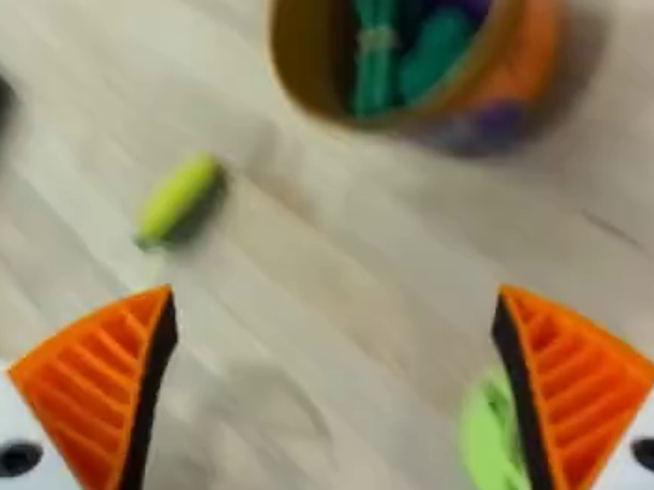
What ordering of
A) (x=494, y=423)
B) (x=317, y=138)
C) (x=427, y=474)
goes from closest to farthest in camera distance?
1. (x=494, y=423)
2. (x=427, y=474)
3. (x=317, y=138)

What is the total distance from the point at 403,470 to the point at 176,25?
1.349 ft

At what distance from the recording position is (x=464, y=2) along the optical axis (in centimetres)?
36.3

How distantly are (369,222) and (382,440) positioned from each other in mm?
137

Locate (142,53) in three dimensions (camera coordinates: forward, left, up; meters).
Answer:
(0.615, 0.166, 0.172)

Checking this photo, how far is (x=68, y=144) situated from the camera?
0.683m

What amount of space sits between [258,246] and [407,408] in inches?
6.57

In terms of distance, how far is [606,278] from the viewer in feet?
1.137

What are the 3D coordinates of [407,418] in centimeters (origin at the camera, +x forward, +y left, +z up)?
(41.0, -4.8, -10.5)

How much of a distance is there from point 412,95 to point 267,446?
26.2 centimetres

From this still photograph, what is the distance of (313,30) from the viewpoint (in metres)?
0.384

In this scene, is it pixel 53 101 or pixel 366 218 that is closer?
pixel 366 218

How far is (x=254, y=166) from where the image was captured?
51.3cm

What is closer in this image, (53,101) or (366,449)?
(366,449)

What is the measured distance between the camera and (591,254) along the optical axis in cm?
35.2

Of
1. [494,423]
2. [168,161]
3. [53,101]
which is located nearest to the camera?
[494,423]

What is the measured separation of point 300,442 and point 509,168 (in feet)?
0.742

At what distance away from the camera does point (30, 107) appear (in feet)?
2.419

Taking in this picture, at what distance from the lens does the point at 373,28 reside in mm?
376

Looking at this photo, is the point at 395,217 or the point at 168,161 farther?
the point at 168,161

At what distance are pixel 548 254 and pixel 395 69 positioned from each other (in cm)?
12.9

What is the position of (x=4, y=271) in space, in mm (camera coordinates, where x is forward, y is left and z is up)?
(739, 353, -29)

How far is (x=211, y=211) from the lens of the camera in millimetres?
539
